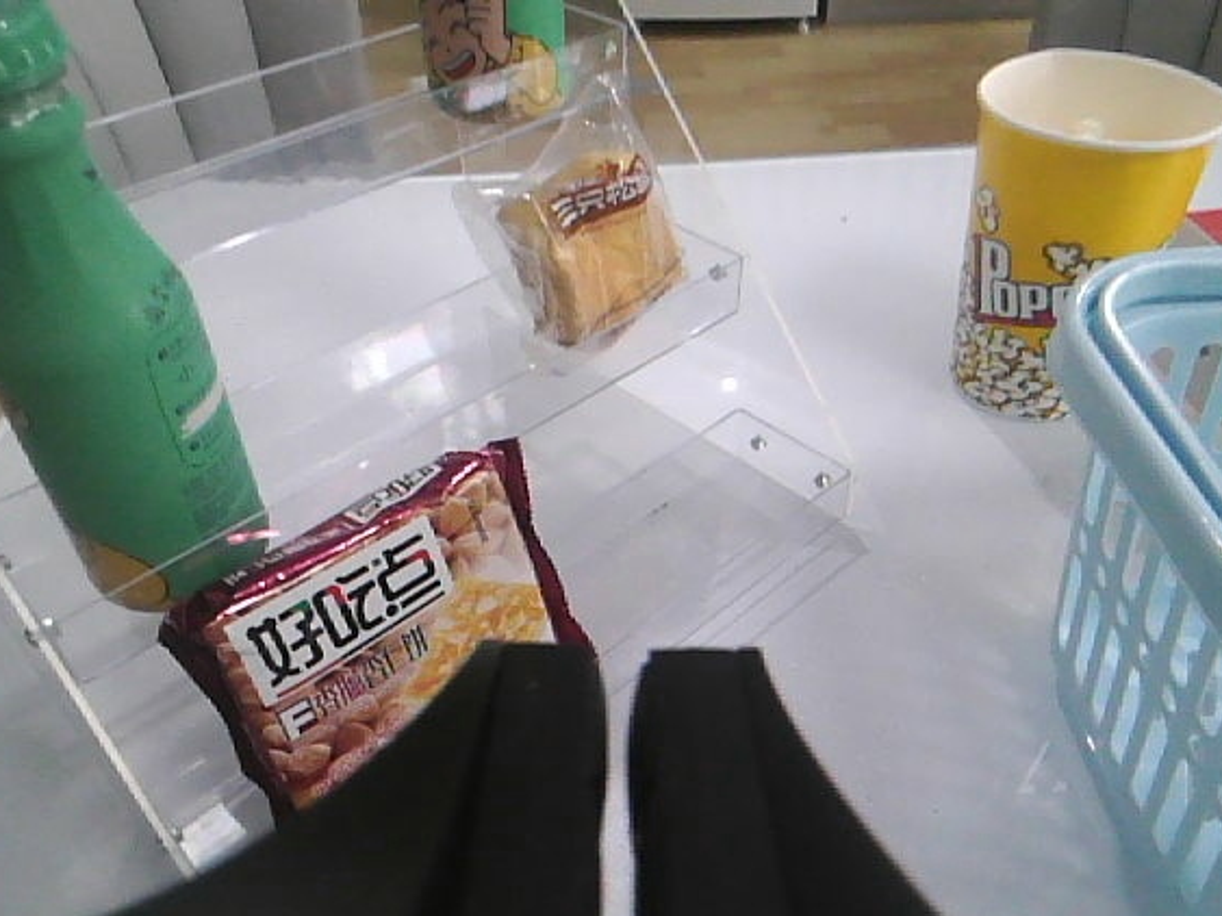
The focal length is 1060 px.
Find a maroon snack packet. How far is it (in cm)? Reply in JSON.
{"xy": [322, 645], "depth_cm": 37.1}
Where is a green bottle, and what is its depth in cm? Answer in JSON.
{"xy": [87, 335], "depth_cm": 31.5}
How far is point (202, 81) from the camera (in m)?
1.48
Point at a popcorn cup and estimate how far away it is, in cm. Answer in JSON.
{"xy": [1110, 168], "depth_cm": 49.8}
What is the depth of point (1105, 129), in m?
0.57
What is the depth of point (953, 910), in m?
0.40
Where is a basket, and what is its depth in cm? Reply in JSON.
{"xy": [1186, 348], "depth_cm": 40.6}
